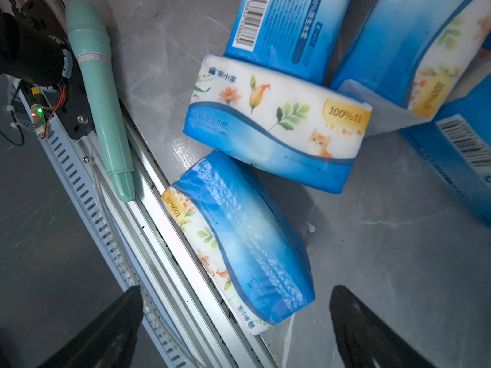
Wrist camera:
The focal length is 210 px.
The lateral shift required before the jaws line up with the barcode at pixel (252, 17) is 0.011 metres right.
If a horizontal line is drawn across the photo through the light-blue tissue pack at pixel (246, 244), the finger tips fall below it.
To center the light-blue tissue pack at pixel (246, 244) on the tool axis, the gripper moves 0.006 metres right and 0.026 metres down.
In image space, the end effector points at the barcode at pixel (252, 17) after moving up.
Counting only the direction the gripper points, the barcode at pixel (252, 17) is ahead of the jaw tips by 0.148 metres.
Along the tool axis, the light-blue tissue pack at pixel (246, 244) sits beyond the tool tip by 0.061 metres.
